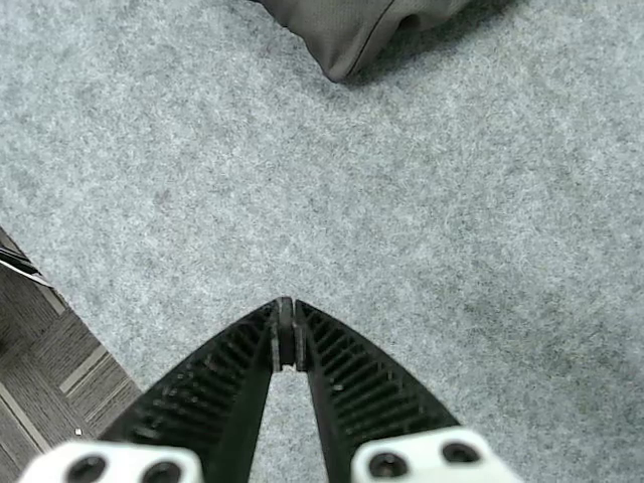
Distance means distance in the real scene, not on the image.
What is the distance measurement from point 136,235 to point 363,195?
125 mm

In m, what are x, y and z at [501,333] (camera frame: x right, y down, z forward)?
(0.088, 0.044, 0.209)

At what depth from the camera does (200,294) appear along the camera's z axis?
243mm

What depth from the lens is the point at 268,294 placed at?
23.4 cm

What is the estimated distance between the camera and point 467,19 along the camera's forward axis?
20.4 cm

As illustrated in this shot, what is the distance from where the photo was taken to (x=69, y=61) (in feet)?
0.833

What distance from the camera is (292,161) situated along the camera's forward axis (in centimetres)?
22.7

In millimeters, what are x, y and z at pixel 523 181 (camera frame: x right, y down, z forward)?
(94, -25, 202)

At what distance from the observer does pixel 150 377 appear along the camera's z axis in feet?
0.821

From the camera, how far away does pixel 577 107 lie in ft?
0.641

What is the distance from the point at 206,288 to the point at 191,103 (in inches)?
3.81

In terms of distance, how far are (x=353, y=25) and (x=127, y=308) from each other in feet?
0.607

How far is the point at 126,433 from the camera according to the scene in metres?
0.084

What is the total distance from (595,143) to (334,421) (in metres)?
0.174

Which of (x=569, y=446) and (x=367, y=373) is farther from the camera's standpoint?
(x=569, y=446)

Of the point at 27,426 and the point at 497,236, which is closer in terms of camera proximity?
the point at 497,236

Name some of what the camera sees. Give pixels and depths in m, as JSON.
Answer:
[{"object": "dark grey garment", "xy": [372, 24], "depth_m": 0.200}]

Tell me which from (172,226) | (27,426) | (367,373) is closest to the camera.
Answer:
(367,373)
